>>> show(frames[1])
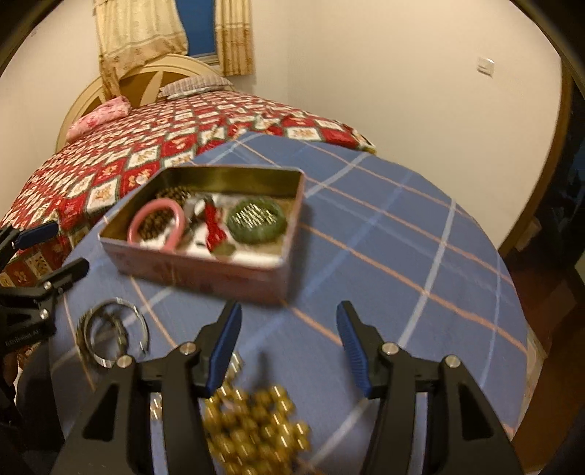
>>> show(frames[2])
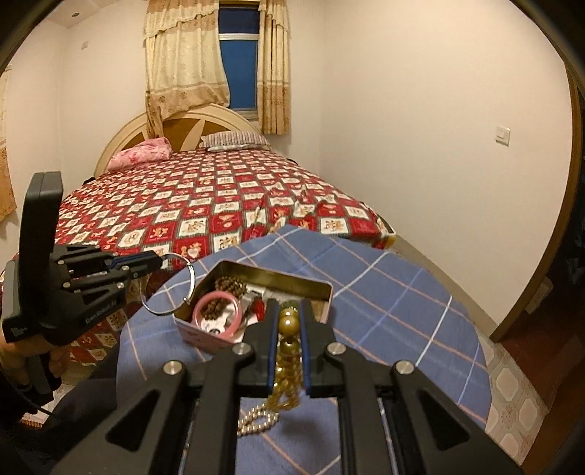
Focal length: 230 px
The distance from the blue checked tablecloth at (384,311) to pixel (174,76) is 242.0 cm.
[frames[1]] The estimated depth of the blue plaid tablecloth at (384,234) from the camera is 24.0 cm.
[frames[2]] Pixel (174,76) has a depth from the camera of 146.0 cm.
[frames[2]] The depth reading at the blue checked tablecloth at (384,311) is 34.7 cm.
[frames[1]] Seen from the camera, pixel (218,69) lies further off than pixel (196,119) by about 89.5 cm.
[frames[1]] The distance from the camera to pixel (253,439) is 9.9 cm.
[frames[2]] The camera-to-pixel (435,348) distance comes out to 26.8 cm.
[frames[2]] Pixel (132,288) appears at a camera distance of 46.6 cm.
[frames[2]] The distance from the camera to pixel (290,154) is 242.1 cm.
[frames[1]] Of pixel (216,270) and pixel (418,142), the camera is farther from pixel (418,142).
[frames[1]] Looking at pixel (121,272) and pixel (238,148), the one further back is pixel (238,148).
